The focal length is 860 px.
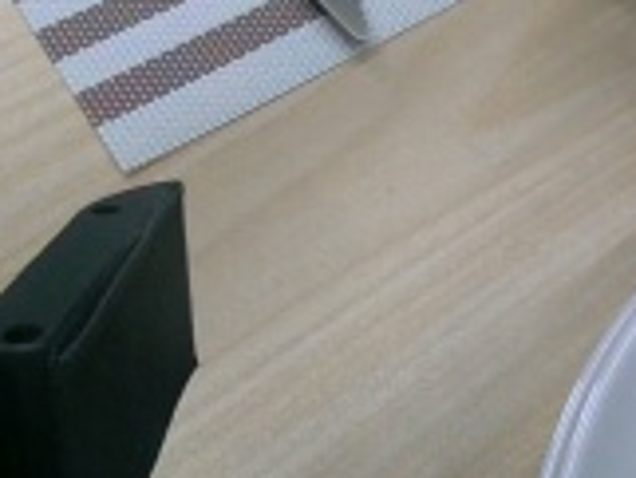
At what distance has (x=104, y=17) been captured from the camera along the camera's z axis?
0.677ft

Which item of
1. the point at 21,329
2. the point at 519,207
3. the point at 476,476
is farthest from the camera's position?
the point at 519,207

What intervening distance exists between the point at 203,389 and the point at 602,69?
0.11 metres

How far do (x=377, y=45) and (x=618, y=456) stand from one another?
4.26 inches

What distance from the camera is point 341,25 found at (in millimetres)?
202

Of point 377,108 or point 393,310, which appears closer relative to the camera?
point 393,310

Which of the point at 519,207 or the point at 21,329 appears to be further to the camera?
the point at 519,207

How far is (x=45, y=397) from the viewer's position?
7.0cm

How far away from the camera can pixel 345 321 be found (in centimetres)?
16.7

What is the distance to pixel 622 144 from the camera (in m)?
0.18

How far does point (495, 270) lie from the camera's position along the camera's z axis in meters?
0.17

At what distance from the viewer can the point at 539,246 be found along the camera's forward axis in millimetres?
172

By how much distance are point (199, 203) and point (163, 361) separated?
0.292 ft

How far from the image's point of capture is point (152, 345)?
9.1 centimetres

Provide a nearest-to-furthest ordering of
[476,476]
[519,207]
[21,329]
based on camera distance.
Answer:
[21,329], [476,476], [519,207]

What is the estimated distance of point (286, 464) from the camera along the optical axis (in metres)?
0.15

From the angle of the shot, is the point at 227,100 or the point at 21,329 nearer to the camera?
the point at 21,329

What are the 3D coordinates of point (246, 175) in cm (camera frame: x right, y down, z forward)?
(-1.4, -1.4, 18.4)

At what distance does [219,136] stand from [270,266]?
0.03 metres

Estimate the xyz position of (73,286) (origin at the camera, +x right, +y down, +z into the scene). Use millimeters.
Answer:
(-21, 4, 78)

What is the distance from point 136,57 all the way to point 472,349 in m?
0.10

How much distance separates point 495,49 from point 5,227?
4.50 inches

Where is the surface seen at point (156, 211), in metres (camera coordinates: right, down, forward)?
(-0.017, -0.003, 0.094)
